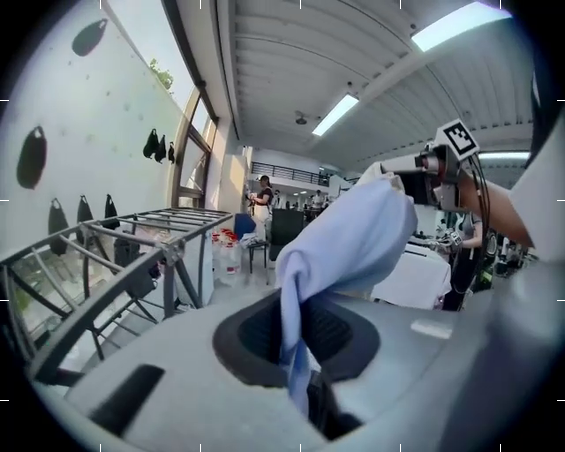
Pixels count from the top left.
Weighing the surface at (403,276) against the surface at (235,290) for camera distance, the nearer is the surface at (403,276).
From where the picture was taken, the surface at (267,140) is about 3.33 m away.
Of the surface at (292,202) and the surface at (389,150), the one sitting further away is the surface at (292,202).
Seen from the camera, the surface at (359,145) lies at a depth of 2.89 m.
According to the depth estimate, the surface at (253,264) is 2.13 m from the camera.
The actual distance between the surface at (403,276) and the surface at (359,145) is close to 3.26 m.
